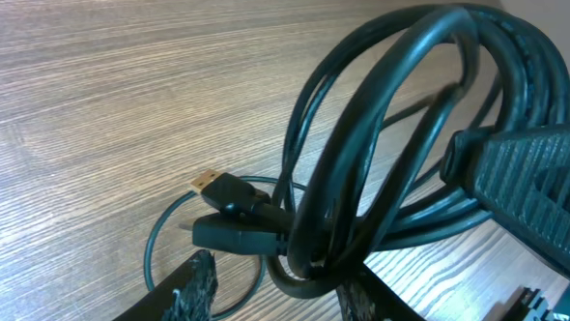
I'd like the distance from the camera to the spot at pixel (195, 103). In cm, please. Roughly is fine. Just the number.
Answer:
33
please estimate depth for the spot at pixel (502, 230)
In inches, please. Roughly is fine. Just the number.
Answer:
20
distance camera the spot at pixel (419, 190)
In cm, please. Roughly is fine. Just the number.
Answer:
45
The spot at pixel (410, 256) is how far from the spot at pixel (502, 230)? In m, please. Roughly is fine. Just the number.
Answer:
0.21
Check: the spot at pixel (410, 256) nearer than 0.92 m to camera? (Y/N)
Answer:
Y
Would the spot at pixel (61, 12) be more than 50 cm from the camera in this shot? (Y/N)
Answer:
N
